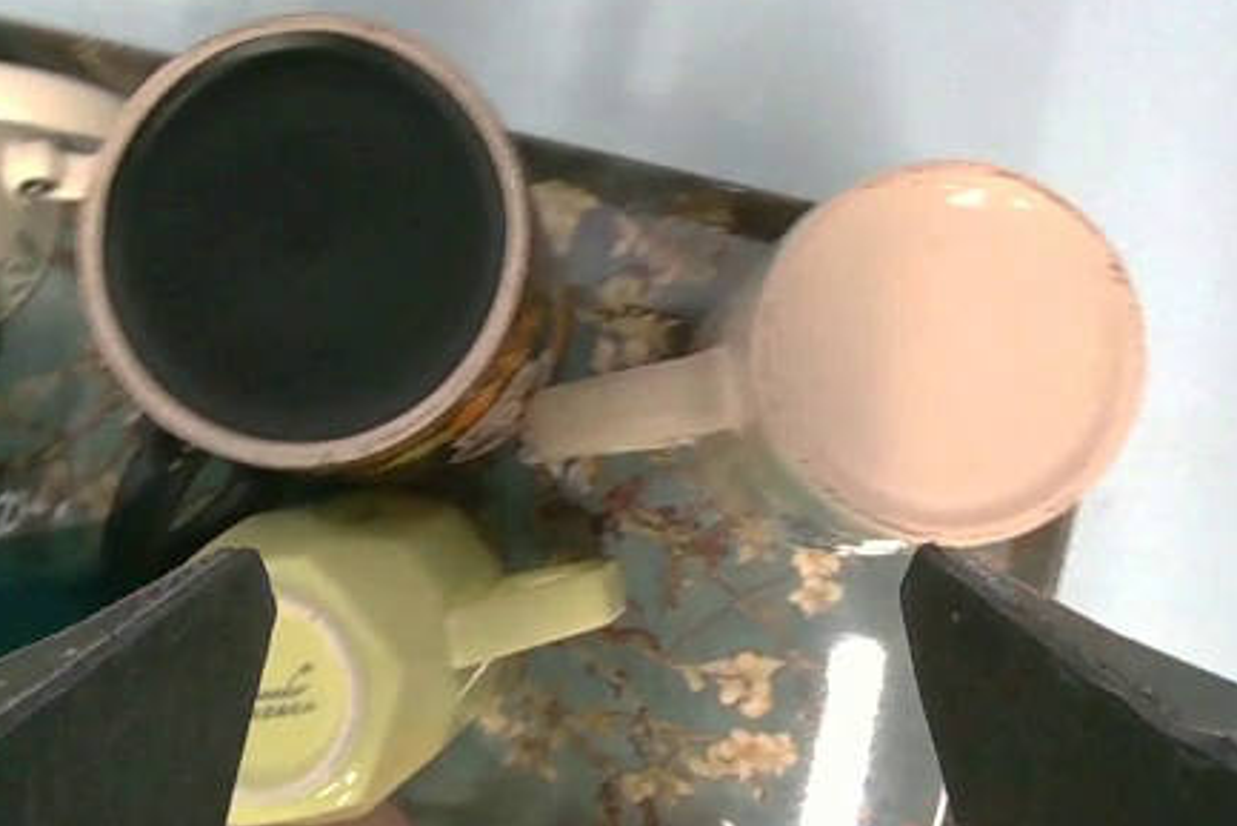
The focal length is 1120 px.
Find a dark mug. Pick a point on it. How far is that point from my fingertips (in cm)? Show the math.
Where the fingertips would meet: pixel (583, 574), depth ≈ 14.9 cm
Dark mug: pixel (301, 241), depth ≈ 24.8 cm
Ahead = object depth - fingertip depth = 24.8 - 14.9 = 9.9 cm
Right of the fingertips ≈ -6.3 cm
Down from the fingertips ≈ -6.2 cm
Distance = √(ahead² + right² + down²) = √(9.9² + (-6.3)² + (-6.2)²) = 13.3 cm
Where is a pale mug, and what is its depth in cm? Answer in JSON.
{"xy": [952, 350], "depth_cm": 21.0}
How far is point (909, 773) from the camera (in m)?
0.346
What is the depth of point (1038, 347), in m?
0.209
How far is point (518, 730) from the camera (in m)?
0.353
